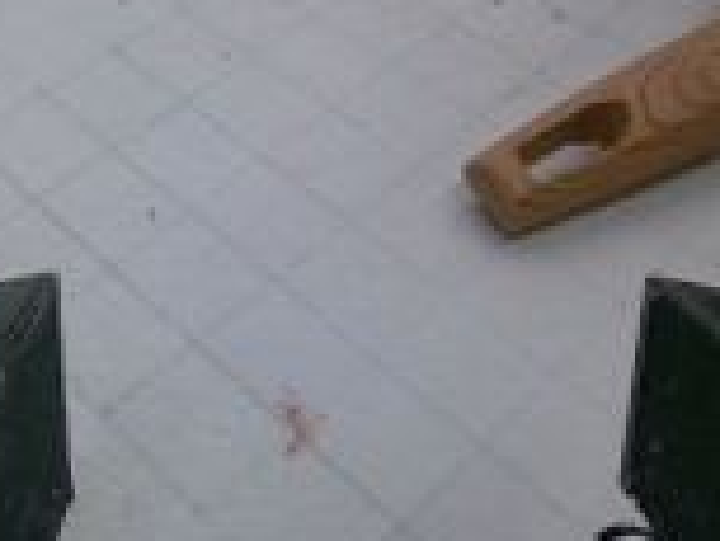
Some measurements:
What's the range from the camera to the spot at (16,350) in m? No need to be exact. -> 0.09m
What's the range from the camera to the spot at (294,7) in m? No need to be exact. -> 0.23m
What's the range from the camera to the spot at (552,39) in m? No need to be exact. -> 0.23m
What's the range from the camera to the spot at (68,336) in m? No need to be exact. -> 0.17m
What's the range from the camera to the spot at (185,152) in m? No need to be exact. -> 0.20m
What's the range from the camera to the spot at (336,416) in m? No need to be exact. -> 0.17m
